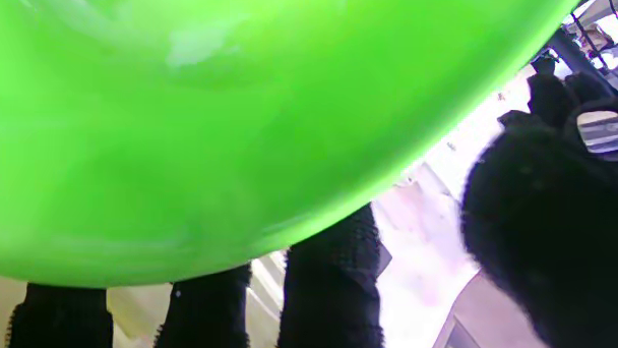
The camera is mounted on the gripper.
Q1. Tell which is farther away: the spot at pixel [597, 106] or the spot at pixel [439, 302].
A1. spot at pixel [439, 302]

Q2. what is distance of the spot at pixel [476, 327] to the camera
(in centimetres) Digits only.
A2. 99.9

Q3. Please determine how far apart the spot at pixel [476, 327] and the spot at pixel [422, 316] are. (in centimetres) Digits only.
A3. 11.9

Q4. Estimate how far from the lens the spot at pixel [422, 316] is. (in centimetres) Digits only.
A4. 93.2

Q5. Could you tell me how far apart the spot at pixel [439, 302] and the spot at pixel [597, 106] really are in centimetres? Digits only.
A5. 78.1

